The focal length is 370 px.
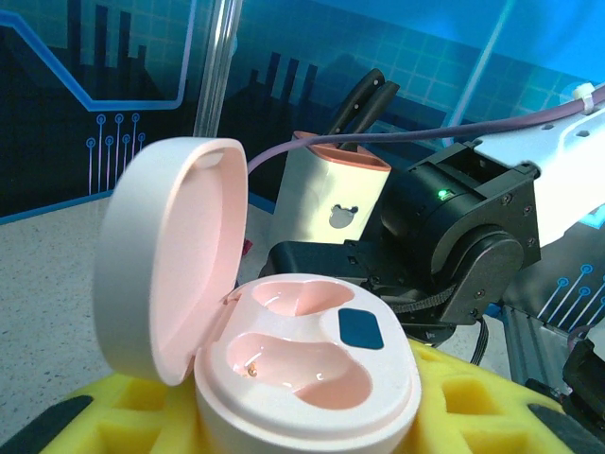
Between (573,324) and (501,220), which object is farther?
(573,324)

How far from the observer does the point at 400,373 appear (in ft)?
0.199

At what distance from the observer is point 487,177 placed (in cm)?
21.0

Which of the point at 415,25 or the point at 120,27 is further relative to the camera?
the point at 415,25

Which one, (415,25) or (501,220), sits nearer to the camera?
(501,220)

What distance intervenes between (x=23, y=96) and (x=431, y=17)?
639 mm

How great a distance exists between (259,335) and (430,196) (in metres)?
0.163

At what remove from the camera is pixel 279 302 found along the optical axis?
90 mm

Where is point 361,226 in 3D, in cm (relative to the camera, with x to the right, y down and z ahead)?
(9.4, 0.0, 58.3)

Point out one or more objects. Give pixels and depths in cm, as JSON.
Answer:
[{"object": "pink charging case", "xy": [308, 364], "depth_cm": 6.4}]

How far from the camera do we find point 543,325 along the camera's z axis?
67.3 centimetres

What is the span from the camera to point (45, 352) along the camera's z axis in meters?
0.351

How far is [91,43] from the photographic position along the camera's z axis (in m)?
0.548

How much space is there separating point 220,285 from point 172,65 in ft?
2.405

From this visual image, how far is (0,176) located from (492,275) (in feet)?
2.031

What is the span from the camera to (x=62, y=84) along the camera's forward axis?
0.535m

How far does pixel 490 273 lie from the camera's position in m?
0.187

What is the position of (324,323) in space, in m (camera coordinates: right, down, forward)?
(0.004, 0.019, 0.072)
